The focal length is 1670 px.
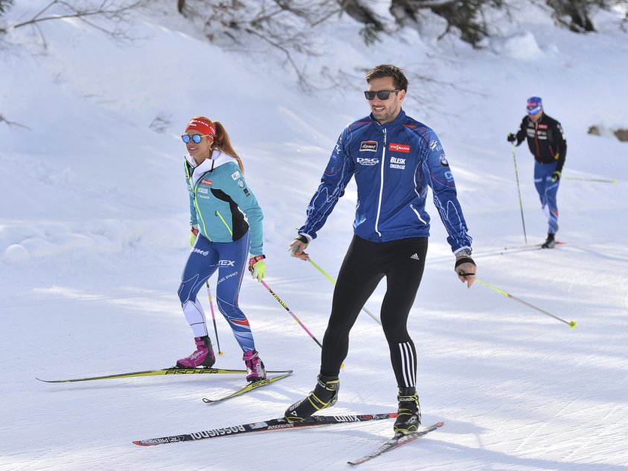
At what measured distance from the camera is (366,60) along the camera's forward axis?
1530 inches

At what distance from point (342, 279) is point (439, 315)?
5.69m

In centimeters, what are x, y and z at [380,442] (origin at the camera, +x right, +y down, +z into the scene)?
(33, 101, 823)

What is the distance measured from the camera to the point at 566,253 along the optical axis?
19.4 m

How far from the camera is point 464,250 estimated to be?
309 inches

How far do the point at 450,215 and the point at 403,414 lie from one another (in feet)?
3.47

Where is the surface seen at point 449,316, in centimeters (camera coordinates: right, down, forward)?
(112, 67, 1384)

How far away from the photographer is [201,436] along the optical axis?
27.1 feet

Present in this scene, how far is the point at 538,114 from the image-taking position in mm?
20554

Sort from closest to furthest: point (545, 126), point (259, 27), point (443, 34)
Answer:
point (545, 126), point (259, 27), point (443, 34)

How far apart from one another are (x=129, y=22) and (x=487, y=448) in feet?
82.8

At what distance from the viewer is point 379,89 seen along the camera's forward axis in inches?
315

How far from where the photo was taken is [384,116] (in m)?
8.10

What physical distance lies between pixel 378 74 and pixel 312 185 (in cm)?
1727

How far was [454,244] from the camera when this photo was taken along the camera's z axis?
7.97 m

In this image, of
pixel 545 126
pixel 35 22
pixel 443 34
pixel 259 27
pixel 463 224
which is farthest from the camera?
pixel 443 34

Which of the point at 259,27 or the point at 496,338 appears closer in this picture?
the point at 496,338

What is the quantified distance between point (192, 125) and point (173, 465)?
9.61 feet

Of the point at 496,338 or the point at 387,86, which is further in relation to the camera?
the point at 496,338

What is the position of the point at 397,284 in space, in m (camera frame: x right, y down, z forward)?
(0.40, 0.24, 8.09)

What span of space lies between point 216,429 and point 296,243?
40.5 inches

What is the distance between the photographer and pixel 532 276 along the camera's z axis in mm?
17013
